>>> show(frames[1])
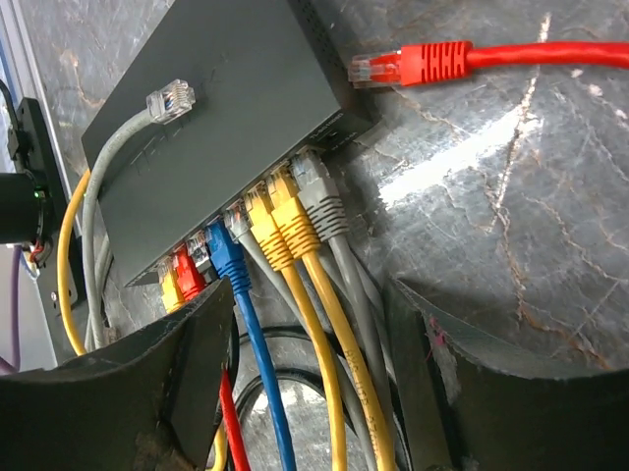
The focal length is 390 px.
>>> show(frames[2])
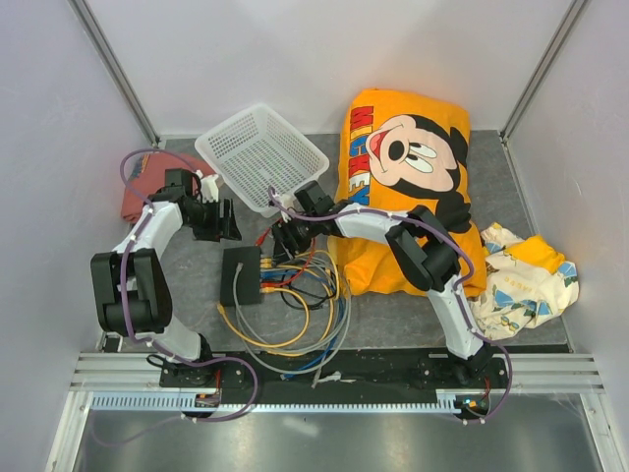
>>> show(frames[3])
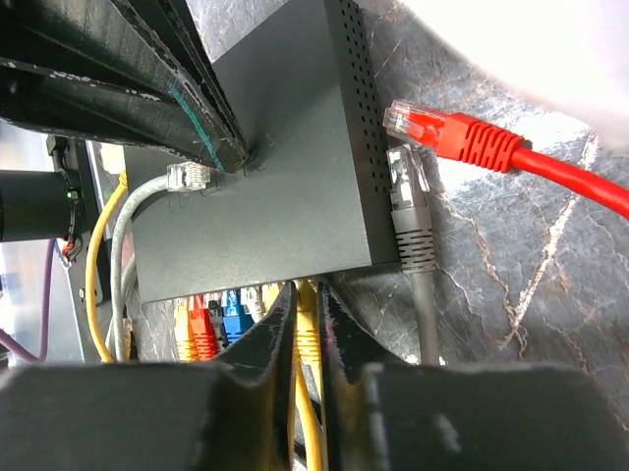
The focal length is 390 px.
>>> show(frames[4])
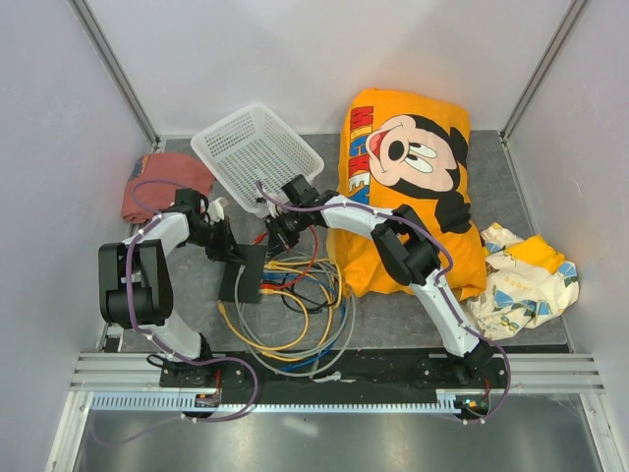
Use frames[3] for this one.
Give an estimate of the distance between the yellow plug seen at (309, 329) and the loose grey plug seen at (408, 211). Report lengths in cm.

6.0 centimetres

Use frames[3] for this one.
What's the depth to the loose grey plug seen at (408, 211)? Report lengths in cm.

12.9 centimetres

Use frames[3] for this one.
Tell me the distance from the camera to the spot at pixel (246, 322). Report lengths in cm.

17.7 centimetres

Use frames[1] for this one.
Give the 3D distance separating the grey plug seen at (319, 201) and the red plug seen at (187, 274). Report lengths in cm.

8.5 centimetres

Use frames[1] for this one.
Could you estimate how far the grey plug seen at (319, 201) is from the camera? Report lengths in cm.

14.5 centimetres

